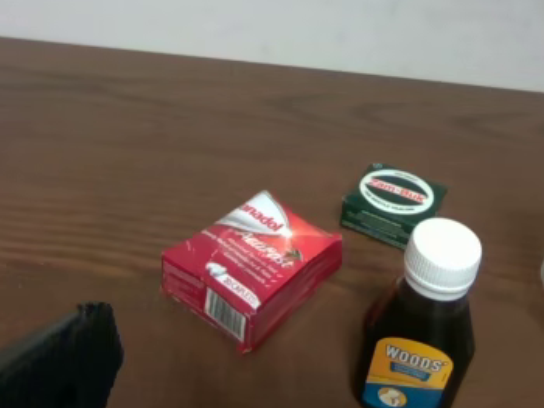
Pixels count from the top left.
Under 8 in from my fingertips to the dark bottle at column 415, row 354? Yes.
how far is the dark green Zam-Buk ointment box at column 395, row 198 off the gripper centerline, left or right, in inches? Number only. Use signs: + is left. -1.4
Along the gripper's pointing direction, how far is the fingertip plane from the red box at column 243, row 271, in inches? Number only. 5.9
how much do we shift the wrist sideways to center the fingers on the red box at column 243, row 271
Use inches. Number only. Use signs: + is left. 2.2
Tell me the sideways distance I'd have to cover to line up with the white cap at column 443, row 251. Use inches. Number only. Count left as positive. -1.6
Along the direction of approach, how far does the dark green Zam-Buk ointment box at column 395, row 198 lie ahead of the tips, in inches? Number only. 9.7
How far must you still advance to be level with the white cap at column 443, row 251, in inches? Number only. 3.7
